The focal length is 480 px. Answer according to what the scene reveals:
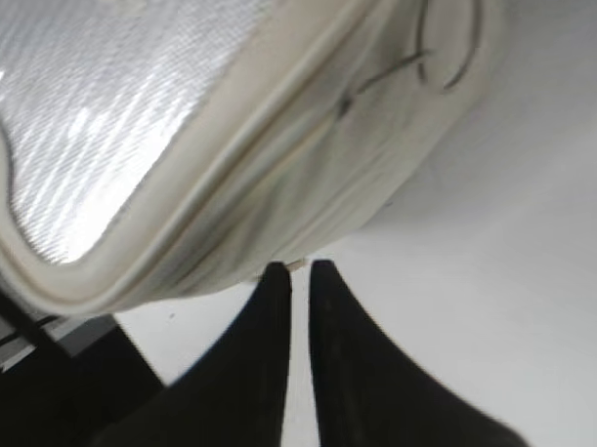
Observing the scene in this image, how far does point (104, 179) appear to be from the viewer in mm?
124

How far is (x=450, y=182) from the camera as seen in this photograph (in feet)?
0.723

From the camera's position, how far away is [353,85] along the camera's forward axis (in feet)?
0.339

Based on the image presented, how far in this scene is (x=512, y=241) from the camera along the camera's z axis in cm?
20.9

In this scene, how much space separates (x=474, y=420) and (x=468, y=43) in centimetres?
15.0

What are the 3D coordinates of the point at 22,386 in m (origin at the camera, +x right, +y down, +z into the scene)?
(-0.318, 0.188, 0.571)

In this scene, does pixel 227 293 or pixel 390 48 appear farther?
pixel 227 293

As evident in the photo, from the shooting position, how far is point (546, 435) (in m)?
0.197

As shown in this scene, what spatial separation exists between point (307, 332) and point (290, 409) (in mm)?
42

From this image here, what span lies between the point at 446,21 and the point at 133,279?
0.113m

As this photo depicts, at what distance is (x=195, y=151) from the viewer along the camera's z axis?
10.6cm

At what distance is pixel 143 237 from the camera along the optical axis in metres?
0.115

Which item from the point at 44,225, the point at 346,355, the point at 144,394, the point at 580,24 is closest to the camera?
the point at 346,355

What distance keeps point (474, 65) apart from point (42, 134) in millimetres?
156

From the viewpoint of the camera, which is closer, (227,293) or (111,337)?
(227,293)

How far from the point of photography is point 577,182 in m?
0.197

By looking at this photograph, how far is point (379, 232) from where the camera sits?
0.780 ft

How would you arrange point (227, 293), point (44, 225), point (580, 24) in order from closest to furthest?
1. point (44, 225)
2. point (580, 24)
3. point (227, 293)

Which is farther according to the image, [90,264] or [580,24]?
[580,24]

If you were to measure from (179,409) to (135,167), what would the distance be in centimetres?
6.9

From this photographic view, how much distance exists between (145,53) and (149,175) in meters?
0.031

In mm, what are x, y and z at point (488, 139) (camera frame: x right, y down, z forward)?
(84, -38, 212)

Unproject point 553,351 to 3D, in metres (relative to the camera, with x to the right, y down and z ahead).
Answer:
(0.105, 0.053, 0.200)
